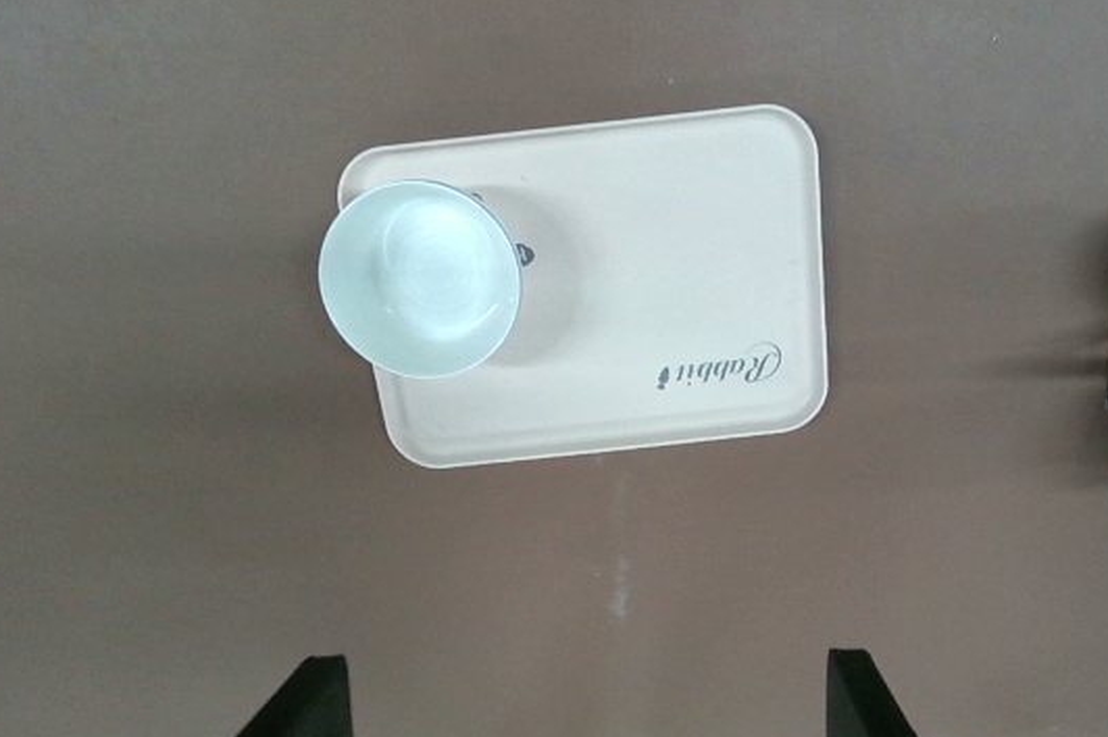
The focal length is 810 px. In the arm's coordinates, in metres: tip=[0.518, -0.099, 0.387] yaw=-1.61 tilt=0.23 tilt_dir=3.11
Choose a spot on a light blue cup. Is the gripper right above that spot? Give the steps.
Light blue cup: at (417, 261)
Spot straight below the gripper: (625, 270)
Error right in the image ≈ -0.133 m
Error up in the image ≈ 0.013 m
Image right, in the arm's axes = (cos(yaw), sin(yaw)) = (cos(-1.61), sin(-1.61)) = (-0.039, -0.999)
Image up, in the arm's axes = (-sin(yaw), cos(yaw)) = (0.999, -0.039)
Move = error right × image right + error up × image up = -0.133 × (-0.039, -0.999) + 0.013 × (0.999, -0.039) = (0.018, 0.132) m
New position = tip + move = (0.518, -0.099) + (0.018, 0.132) = (0.536, 0.033) m
Distance to move = √(0.018² + 0.132²) = 0.133 m
Lined up (within 0.02 m)? 0.133 ≥ 0.02, so no
